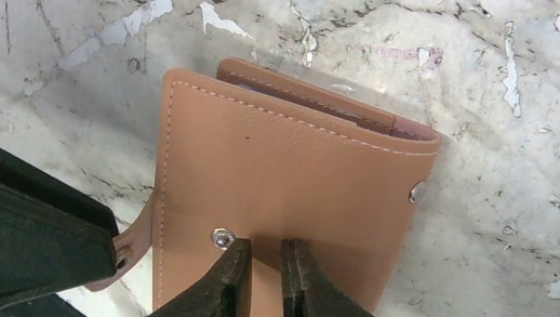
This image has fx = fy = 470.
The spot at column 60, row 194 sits 13.1 centimeters from the camera.
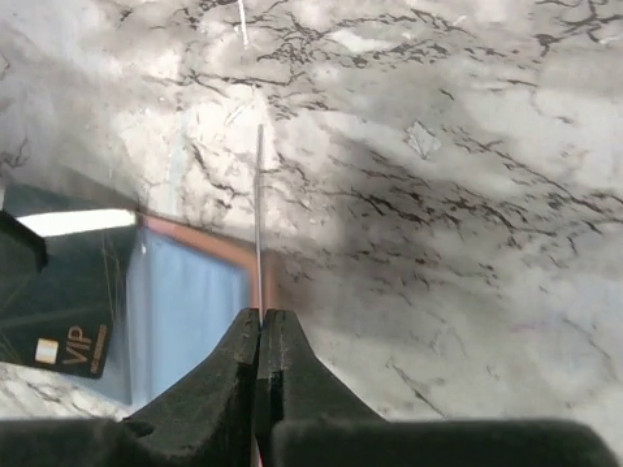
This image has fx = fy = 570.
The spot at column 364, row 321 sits 20.2 centimeters from the camera.
